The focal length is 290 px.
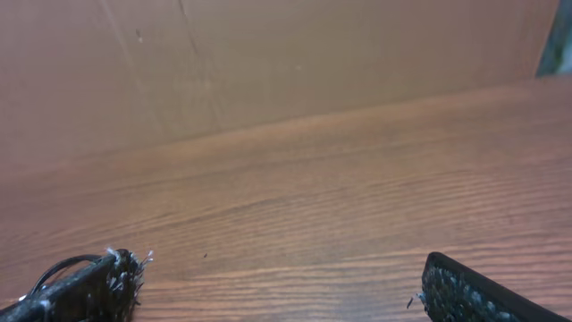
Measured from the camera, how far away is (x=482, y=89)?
585 millimetres

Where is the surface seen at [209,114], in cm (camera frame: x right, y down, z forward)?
(-16.2, -10.0, 63.6)

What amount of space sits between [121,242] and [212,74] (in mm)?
353

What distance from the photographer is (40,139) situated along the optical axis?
66.8cm

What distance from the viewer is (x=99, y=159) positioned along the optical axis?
0.660 meters

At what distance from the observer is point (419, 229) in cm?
33.1

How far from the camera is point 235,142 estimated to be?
1.968 feet

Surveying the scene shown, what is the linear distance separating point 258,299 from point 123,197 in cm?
33.8

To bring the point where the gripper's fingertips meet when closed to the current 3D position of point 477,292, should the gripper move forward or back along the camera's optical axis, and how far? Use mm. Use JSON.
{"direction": "back", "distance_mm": 25}

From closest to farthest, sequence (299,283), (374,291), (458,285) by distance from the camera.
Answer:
(458,285)
(374,291)
(299,283)

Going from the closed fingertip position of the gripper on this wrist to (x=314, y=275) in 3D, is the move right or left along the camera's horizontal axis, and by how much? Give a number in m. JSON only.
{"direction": "right", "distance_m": 0.033}

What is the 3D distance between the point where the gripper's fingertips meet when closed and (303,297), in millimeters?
220

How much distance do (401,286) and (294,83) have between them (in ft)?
1.429

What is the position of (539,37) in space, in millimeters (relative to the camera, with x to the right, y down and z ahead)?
(488, -233, 548)

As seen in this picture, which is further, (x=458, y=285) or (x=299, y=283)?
(x=299, y=283)

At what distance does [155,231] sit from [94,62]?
391mm

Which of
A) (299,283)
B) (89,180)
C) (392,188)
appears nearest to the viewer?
(299,283)

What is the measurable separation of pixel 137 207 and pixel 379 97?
0.511m

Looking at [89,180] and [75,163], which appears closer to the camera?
[89,180]

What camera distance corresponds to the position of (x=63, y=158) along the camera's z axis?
69.6 centimetres

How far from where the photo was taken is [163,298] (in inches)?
12.54

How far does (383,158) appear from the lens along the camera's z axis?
455 millimetres

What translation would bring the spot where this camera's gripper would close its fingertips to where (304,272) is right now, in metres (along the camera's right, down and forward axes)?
(0.023, 0.087, 0.218)

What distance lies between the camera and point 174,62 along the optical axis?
576mm

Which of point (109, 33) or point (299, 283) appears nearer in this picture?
point (299, 283)

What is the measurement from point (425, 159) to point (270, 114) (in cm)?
33.1

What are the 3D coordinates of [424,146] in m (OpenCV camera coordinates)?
(0.225, -0.021, 0.462)
